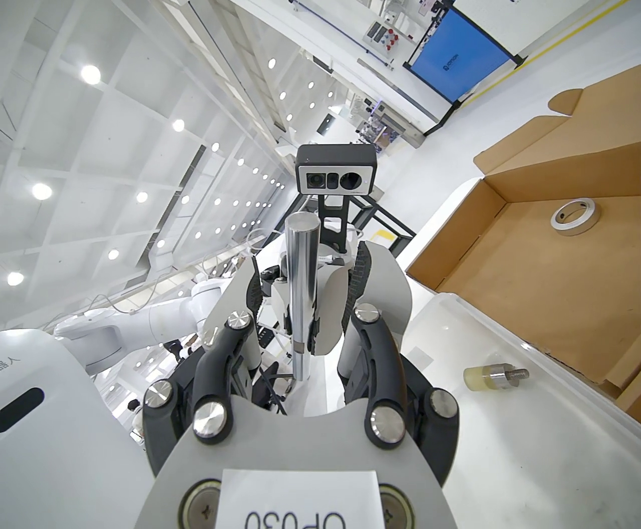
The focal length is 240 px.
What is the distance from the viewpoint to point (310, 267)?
0.12m

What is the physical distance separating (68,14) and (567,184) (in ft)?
12.65

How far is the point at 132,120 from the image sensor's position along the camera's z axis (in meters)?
3.12

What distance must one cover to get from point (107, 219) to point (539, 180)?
15.293 ft

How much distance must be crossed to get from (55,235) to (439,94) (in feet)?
18.61

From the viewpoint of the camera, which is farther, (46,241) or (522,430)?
(46,241)

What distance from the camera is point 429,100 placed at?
3557 mm

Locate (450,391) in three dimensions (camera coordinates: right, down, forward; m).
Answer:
(0.175, 0.176, 0.290)

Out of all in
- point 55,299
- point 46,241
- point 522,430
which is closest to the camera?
point 522,430

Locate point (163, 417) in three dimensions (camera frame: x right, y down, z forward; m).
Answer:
(-0.038, 0.043, 0.060)

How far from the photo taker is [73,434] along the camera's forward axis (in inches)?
11.29

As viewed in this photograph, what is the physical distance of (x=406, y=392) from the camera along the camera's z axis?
2.52 inches

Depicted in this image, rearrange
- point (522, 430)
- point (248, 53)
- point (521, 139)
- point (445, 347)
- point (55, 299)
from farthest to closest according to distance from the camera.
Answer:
point (248, 53) → point (55, 299) → point (521, 139) → point (445, 347) → point (522, 430)

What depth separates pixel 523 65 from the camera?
224.3 centimetres

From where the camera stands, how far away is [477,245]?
0.40 meters

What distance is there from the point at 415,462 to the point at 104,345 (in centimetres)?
59.5

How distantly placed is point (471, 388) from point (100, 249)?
4.88 meters

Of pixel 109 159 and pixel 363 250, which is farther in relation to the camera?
pixel 109 159

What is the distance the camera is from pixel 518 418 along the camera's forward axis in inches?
8.16

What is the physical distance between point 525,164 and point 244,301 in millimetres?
414

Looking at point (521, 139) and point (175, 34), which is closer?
point (521, 139)

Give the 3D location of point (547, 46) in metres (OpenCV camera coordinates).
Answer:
(2.206, -1.895, 1.927)

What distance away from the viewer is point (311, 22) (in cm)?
323.4
